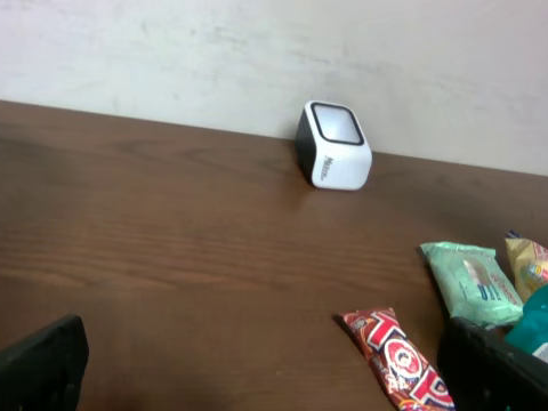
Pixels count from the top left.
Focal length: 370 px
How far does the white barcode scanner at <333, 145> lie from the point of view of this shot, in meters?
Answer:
0.503
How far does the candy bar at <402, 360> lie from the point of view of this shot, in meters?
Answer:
0.279
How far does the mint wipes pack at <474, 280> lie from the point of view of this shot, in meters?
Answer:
0.369
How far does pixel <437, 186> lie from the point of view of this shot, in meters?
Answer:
0.629
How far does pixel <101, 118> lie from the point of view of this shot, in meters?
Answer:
0.534
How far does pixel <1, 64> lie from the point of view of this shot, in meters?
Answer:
0.487
